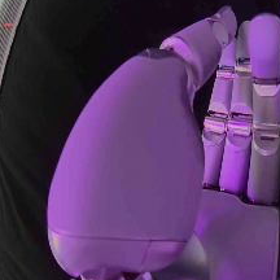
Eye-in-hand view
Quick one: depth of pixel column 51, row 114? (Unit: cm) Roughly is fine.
101cm
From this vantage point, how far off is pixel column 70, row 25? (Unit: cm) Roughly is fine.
95cm
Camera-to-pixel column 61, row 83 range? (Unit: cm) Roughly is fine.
96cm
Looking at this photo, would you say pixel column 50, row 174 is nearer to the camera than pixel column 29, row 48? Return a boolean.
true
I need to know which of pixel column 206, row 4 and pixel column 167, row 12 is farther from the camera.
pixel column 167, row 12
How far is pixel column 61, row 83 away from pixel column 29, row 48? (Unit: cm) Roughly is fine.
60cm
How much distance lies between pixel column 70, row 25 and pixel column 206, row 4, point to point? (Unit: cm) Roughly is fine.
80cm
